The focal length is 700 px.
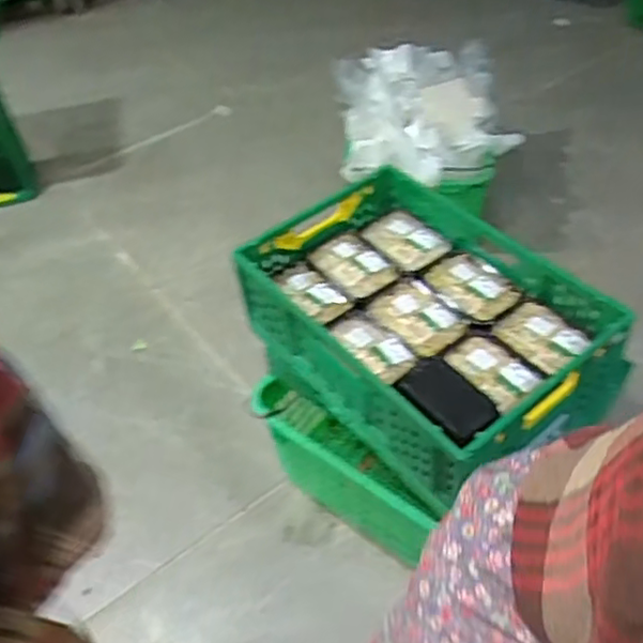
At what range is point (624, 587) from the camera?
0.790 feet

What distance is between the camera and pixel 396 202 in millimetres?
1485

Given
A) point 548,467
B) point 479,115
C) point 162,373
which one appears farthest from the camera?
point 479,115

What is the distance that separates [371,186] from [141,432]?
820 mm

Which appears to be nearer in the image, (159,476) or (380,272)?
(380,272)

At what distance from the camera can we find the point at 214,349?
6.405 feet

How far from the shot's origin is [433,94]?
2050 mm

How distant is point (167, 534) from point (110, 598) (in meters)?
0.17

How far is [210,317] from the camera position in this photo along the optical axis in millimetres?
2050

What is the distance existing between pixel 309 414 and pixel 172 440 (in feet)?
1.21

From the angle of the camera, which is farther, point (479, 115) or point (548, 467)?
point (479, 115)

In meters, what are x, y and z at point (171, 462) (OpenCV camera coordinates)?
(-0.351, 0.331, 1.683)

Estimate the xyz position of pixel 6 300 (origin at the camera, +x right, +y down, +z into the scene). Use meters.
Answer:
(-0.932, -0.065, 2.126)

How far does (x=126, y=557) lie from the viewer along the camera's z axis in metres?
1.55

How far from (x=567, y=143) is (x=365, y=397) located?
1.75 m

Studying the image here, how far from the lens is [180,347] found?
6.423 feet

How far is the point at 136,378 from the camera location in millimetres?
1869

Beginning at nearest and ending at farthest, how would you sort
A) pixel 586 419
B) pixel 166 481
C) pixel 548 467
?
1. pixel 548 467
2. pixel 586 419
3. pixel 166 481

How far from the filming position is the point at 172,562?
1.55 metres

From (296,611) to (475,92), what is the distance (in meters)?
1.55

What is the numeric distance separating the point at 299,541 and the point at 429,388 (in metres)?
0.64

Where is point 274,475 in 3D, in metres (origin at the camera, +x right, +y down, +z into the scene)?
(-0.109, 0.358, 1.656)

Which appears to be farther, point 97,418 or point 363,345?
point 97,418
